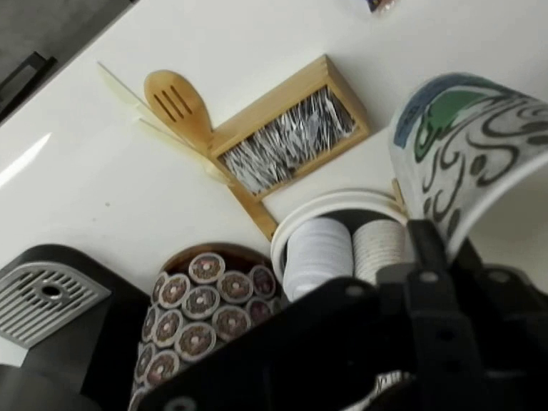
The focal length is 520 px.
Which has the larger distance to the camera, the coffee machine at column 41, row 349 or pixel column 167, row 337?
The coffee machine at column 41, row 349
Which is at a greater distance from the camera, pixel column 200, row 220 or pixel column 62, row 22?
Pixel column 62, row 22
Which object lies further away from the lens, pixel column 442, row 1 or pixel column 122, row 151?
Pixel column 122, row 151
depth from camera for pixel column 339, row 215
72.3 centimetres
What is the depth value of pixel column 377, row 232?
71.1 centimetres
